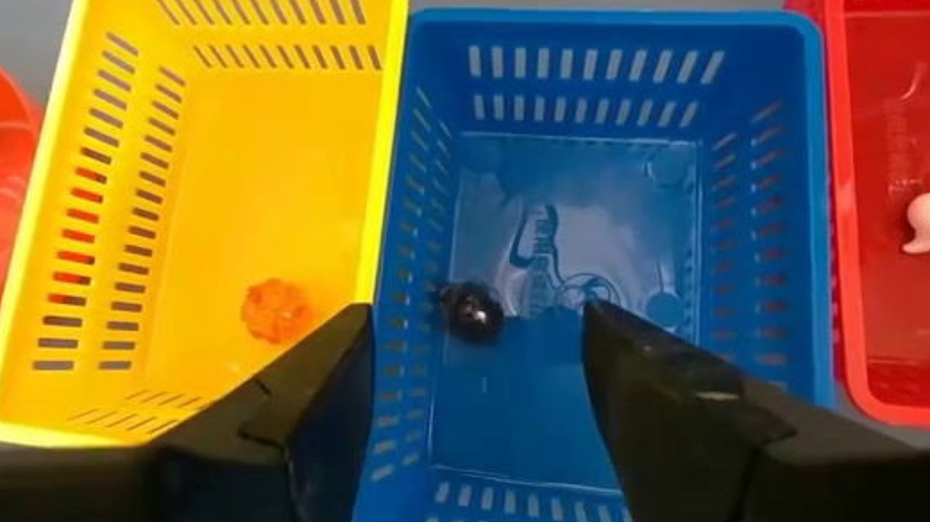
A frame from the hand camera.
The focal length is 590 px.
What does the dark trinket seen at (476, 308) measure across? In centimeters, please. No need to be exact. 2 cm
